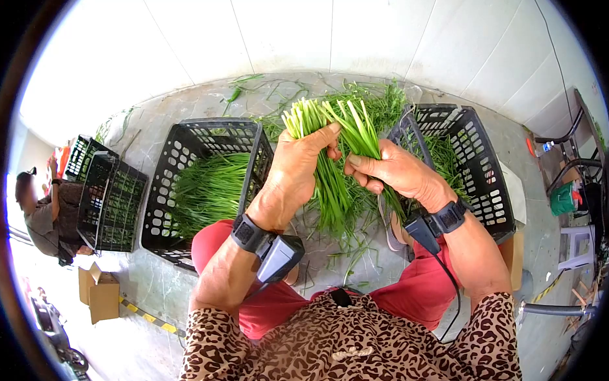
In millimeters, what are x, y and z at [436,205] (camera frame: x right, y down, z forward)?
(175, 19, 224)

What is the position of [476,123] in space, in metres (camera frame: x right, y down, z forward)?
(0.611, -0.247, 0.489)

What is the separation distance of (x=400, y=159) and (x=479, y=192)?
2.033ft

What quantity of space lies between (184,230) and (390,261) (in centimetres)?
76.4

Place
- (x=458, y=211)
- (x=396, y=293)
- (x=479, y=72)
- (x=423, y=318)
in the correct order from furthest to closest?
(x=479, y=72) → (x=396, y=293) → (x=423, y=318) → (x=458, y=211)

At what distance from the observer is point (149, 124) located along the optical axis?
2.907 feet

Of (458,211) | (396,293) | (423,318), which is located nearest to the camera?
(458,211)

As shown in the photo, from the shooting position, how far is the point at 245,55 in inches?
30.40

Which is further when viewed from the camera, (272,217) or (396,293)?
(396,293)

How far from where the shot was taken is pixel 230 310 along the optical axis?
23.5 cm

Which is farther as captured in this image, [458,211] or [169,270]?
[169,270]

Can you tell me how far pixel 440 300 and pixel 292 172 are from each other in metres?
0.328

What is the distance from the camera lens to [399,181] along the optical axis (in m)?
0.227

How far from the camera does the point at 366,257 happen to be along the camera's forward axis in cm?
65.0

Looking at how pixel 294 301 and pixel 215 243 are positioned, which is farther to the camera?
pixel 294 301

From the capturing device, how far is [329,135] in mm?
230

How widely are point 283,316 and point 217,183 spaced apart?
1.628ft

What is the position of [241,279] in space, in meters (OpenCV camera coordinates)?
(-0.085, 0.117, 0.239)

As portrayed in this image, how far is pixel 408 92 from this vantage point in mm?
849

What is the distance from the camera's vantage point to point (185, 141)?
2.073ft

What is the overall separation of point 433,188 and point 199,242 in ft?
1.166

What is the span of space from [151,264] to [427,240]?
1031 mm

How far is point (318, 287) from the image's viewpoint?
63.4 cm
